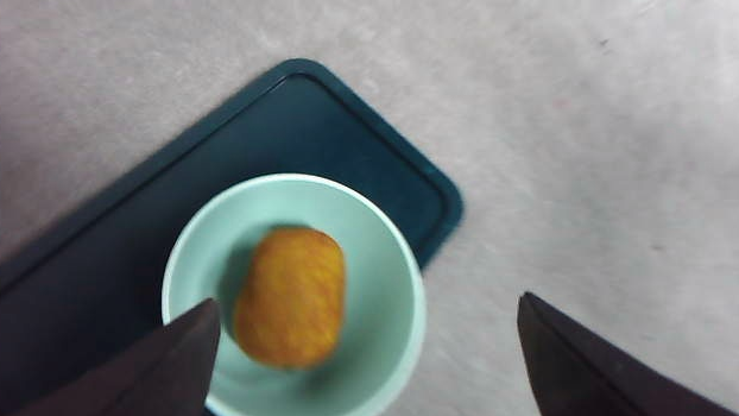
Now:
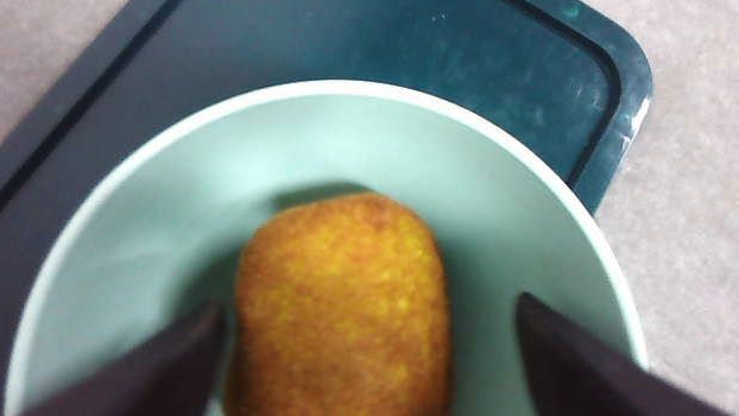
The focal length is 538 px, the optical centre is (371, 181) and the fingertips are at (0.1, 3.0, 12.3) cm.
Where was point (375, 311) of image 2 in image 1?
[314, 274]
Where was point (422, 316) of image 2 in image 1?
[334, 282]
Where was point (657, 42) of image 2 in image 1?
[472, 194]
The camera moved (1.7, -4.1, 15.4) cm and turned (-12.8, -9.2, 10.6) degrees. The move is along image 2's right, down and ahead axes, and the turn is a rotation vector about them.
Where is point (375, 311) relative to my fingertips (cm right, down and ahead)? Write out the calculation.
Same point in image 1: (314, 274)
Lens distortion: small
Without the rotation = (314, 274) rotated by (12.8, 9.2, -10.6) degrees = (407, 154)
Shift in y = 154 − 311 = -157 px
Pixels from centre = 154 − 181 = -27 px
Depth = (focal length × move down − pixels from centre × move ahead) / shift = (538 × (-4.1) − (-27) × 15.4) / (-157) = (-2205.8 − (-415.8)) / (-157) = -1790 / (-157) = 11.4 cm
Right of the camera = (x − centre x) × depth / focal length = (375 − 371) × 11.4 / 538 = 0.1 cm
Down from the camera = (y − centre y) × depth / focal length = (311 − 181) × 11.4 / 538 = 2.8 cm
Offset = (right, down, depth) − fingertips = (0.1, 2.8, 11.4) − (0.1, 3.0, 12.3) = (0.0, -0.2, -0.9) cm
Is that point where the fingertips would close? yes
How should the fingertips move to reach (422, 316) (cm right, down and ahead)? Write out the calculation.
Same point in image 1: (334, 282)
Lens distortion: small
Without the rotation = (334, 282) rotated by (12.8, 9.2, -10.6) degrees = (428, 158)
Shift in y = 158 − 316 = -158 px
Pixels from centre = 158 − 181 = -23 px
Depth = (focal length × move down − pixels from centre × move ahead) / shift = (538 × (-4.1) − (-23) × 15.4) / (-158) = (-2205.8 − (-354.2)) / (-158) = -1851.6 / (-158) = 11.7 cm
Right of the camera = (x − centre x) × depth / focal length = (422 − 371) × 11.7 / 538 = 1.1 cm
Down from the camera = (y − centre y) × depth / focal length = (316 − 181) × 11.7 / 538 = 2.9 cm
Offset = (right, down, depth) − fingertips = (1.1, 2.9, 11.7) − (0.1, 3.0, 12.3) = (1.0, -0.1, -0.6) cm
Is that point where the fingertips would close? yes
